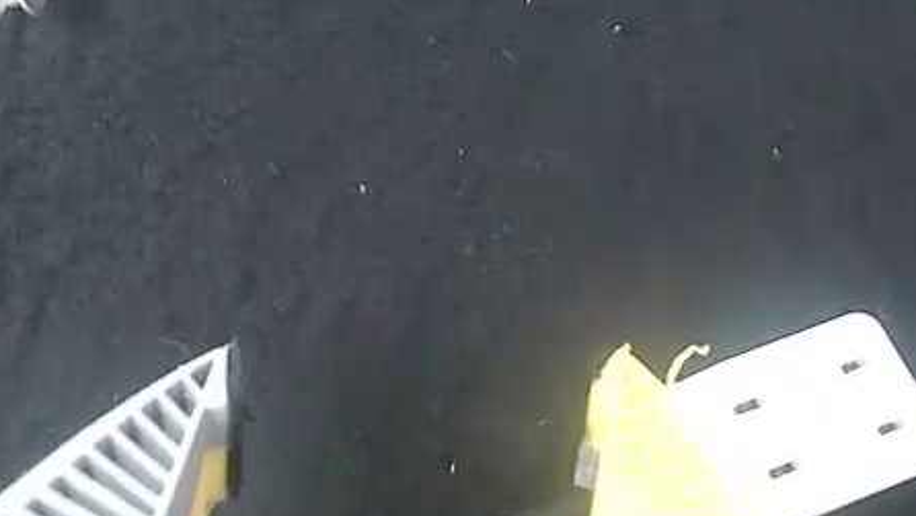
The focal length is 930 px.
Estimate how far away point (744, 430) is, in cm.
16.6
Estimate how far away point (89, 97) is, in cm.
20.9
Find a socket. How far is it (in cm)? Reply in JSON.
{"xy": [810, 420], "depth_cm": 16.6}
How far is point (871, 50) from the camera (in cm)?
23.1
